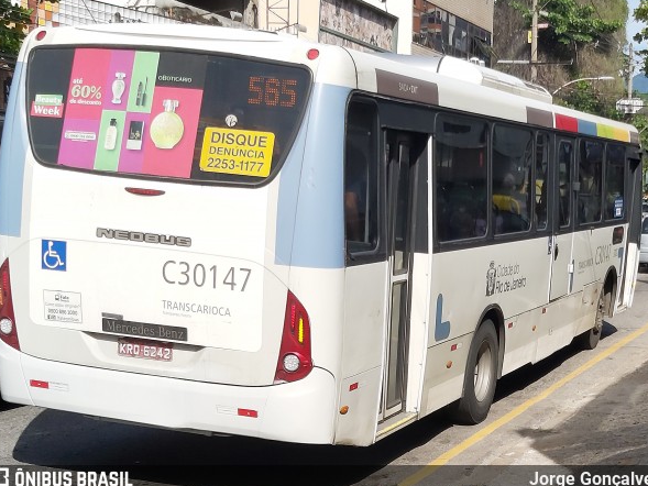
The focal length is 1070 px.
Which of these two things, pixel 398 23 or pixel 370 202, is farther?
pixel 398 23

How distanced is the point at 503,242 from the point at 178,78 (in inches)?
170

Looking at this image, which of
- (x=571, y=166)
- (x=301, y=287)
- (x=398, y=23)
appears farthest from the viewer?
(x=398, y=23)

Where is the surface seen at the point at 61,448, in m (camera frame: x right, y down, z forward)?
(-2.17, 1.69, 8.80)

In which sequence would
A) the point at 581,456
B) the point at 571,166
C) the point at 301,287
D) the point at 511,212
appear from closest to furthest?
the point at 301,287
the point at 581,456
the point at 511,212
the point at 571,166

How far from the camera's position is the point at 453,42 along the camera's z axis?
51.6 m

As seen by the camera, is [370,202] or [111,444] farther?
[111,444]

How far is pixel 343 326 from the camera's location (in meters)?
6.88

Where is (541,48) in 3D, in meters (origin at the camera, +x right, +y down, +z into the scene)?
(12.88, -11.48, 63.04)

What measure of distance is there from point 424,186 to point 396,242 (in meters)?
0.60

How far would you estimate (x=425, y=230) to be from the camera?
27.5 feet

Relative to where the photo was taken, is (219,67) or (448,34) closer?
(219,67)

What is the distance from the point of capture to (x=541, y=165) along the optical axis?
11.5 meters

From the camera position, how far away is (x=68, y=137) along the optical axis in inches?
285

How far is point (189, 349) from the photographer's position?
6.89 metres

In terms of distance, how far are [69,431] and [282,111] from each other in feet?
13.3

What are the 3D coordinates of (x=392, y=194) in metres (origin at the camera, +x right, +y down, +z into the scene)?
(0.50, -0.36, 7.87)

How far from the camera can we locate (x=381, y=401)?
779 centimetres

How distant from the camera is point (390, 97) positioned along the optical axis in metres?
7.62

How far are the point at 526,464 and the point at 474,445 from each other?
778 millimetres

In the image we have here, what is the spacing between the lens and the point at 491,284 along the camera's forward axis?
32.7 ft

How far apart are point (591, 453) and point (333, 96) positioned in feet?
13.5

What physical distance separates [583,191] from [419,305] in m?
5.74
